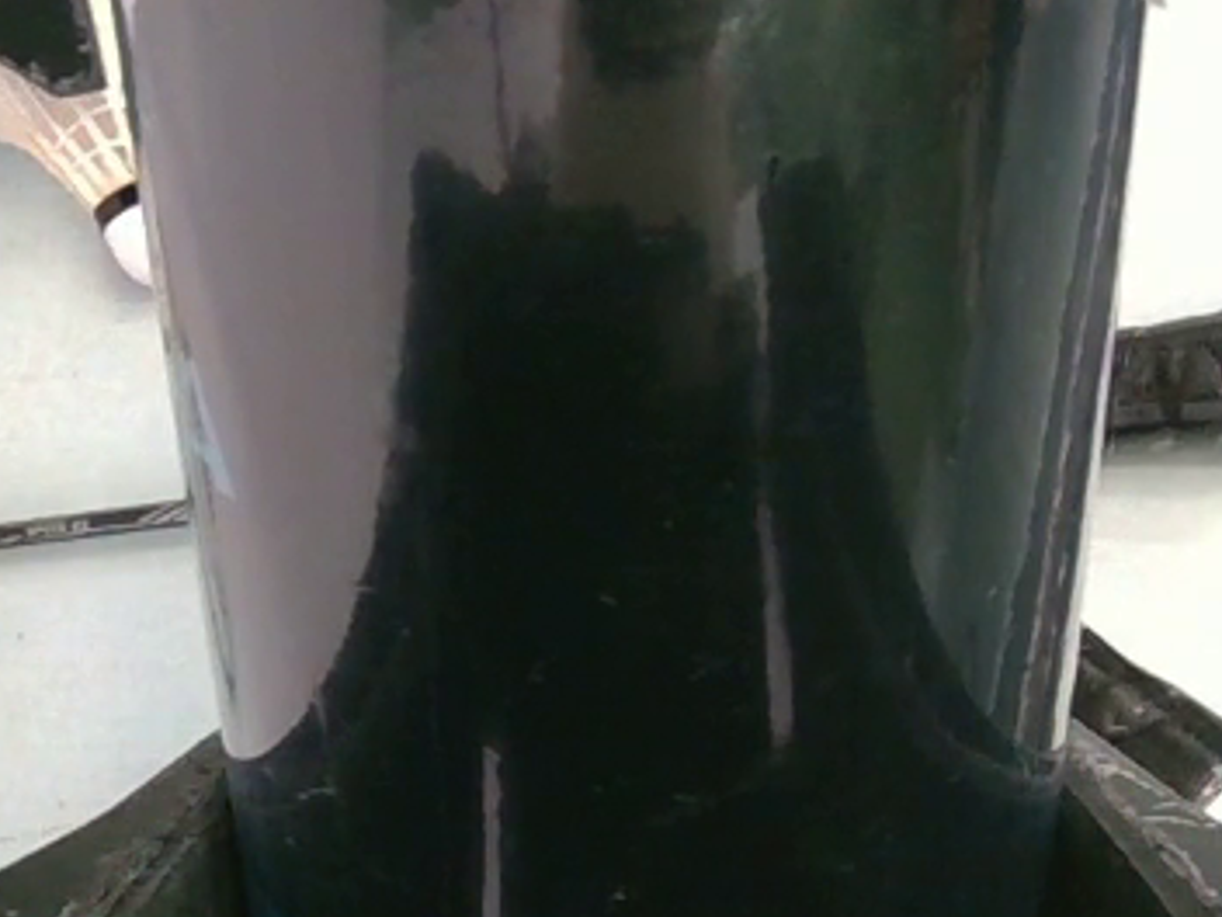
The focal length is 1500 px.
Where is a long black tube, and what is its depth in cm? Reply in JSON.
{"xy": [657, 338], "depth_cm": 7.7}
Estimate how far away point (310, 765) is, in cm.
9.8
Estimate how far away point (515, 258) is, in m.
0.076
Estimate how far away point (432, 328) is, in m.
0.079
